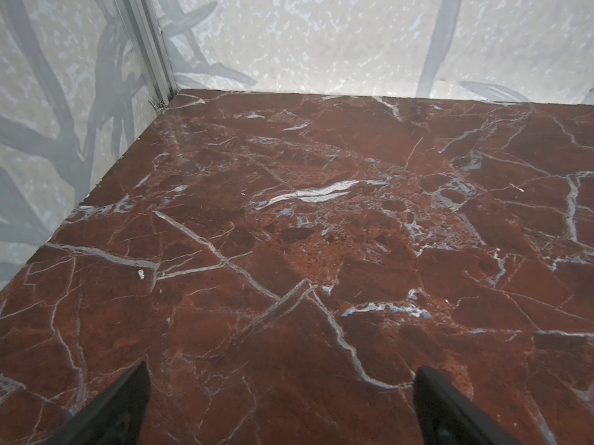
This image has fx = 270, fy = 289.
Q1. What is the depth value of the spot at pixel (168,368)? Answer in inches.
A1. 6.2

Q2. Find the distance between the spot at pixel (405,46) and the camera. Answer in inches.
A2. 14.6

Q3. Which is the far one, the spot at pixel (135,67) or the spot at pixel (79,46)?
A3. spot at pixel (135,67)

Q4. So how far away from us is the spot at pixel (592,354) in this picture? Answer in inches.
A4. 6.6

Q5. How much distance separates the camera from the spot at pixel (26,433)? Answer in inches.
A5. 5.3

Q6. Along the viewing direction, how far away is the spot at pixel (67,409)? Answer in inches.
A6. 5.6

